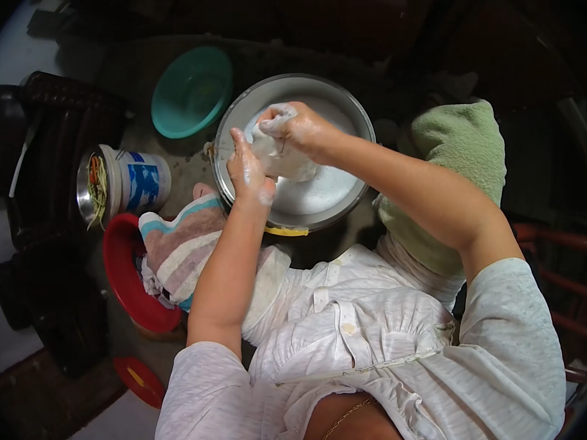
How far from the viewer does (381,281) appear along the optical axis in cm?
32.0

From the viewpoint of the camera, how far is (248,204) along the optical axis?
0.31 m

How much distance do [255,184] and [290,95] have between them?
1.011ft

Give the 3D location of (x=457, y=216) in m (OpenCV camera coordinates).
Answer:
(0.178, -0.004, 0.198)

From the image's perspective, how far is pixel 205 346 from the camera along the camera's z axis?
0.782 ft

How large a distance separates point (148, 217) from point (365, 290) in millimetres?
414

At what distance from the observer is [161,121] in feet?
2.33

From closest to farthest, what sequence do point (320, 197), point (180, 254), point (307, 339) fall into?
1. point (307, 339)
2. point (180, 254)
3. point (320, 197)

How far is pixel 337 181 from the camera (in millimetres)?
499

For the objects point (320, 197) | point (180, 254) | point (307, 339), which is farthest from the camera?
point (320, 197)

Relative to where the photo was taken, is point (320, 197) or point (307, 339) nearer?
point (307, 339)

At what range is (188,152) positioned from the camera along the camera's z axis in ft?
2.63

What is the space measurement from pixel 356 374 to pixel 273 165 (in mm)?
293

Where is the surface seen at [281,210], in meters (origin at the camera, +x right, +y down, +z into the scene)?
(-0.029, -0.022, 0.537)

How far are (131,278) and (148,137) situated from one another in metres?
0.66

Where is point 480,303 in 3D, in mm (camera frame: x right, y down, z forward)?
(165, 73, 136)

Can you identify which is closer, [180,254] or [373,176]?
[373,176]

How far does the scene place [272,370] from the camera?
225mm

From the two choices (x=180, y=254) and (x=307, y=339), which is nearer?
(x=307, y=339)

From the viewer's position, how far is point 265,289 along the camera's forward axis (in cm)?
39.9

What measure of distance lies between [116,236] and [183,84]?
2.091ft

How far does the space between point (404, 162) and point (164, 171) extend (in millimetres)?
876

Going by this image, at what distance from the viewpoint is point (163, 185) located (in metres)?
0.80
